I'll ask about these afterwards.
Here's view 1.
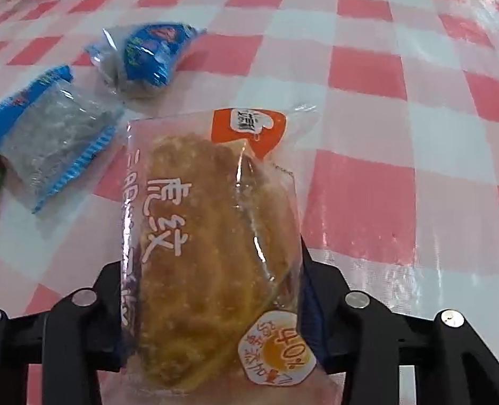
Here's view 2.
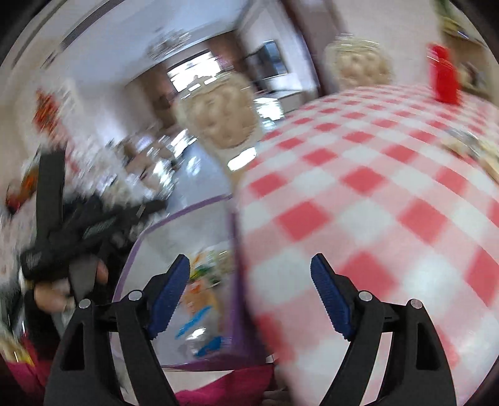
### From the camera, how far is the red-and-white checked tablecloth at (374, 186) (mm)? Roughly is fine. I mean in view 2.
227 millimeters or so.

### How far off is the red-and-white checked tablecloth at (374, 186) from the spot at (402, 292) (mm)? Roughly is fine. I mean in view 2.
Just about 155 millimeters.

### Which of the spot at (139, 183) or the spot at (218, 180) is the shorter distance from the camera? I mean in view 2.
The spot at (139, 183).

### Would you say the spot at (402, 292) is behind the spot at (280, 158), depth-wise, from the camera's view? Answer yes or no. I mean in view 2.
No.

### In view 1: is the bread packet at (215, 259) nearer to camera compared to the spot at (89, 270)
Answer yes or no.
Yes.

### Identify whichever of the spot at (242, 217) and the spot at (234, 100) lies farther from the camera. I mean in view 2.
That would be the spot at (234, 100).

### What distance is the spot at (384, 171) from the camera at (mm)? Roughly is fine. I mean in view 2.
It's 240 millimeters away.

